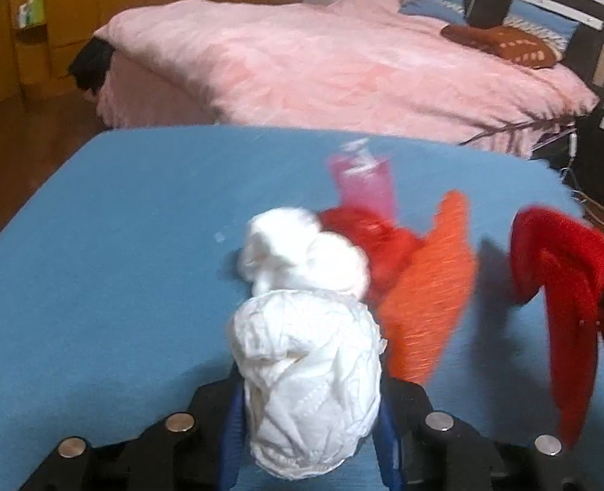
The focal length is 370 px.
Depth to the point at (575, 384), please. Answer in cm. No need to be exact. about 14 cm
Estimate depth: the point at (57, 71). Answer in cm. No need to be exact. about 208 cm
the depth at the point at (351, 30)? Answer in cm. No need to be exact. about 110 cm
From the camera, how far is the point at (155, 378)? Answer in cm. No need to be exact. about 17 cm
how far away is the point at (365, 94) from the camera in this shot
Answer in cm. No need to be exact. about 58 cm
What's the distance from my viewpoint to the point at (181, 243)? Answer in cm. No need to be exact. about 25 cm
